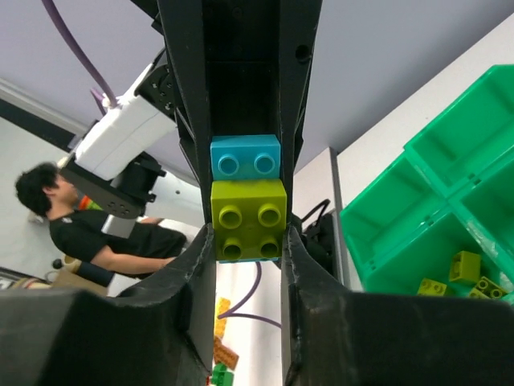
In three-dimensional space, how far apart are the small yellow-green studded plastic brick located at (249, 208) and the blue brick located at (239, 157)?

Approximately 2.4 centimeters.

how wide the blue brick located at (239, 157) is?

Around 3.1 centimeters, I'd say.

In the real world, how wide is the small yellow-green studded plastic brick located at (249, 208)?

Approximately 3.1 centimeters.

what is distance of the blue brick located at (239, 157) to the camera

Close to 14.1 centimeters.

